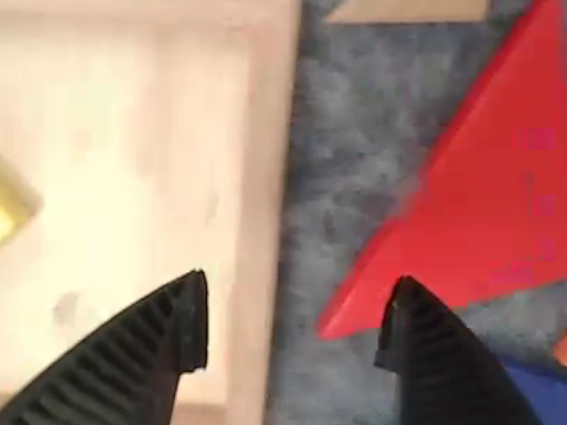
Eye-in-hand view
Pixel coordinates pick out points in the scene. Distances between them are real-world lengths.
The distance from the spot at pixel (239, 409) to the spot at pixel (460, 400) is 3 in.
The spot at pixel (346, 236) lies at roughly 6 in from the camera.
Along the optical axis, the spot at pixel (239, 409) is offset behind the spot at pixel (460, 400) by 3 in.
